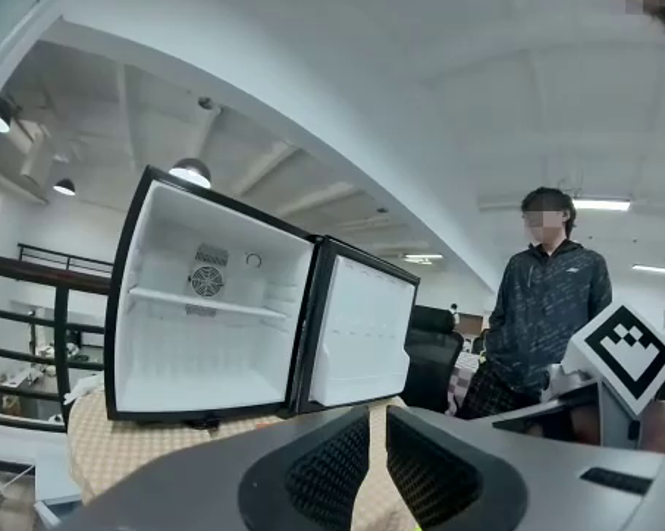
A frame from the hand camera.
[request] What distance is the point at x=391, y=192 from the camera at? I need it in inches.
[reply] 81.4
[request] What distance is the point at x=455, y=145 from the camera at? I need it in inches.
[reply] 106.3
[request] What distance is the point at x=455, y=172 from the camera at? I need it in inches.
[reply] 117.3
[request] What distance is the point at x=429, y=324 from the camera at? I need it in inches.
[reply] 58.2
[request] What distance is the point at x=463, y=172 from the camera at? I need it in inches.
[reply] 120.5
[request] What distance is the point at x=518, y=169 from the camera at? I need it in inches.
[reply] 99.9
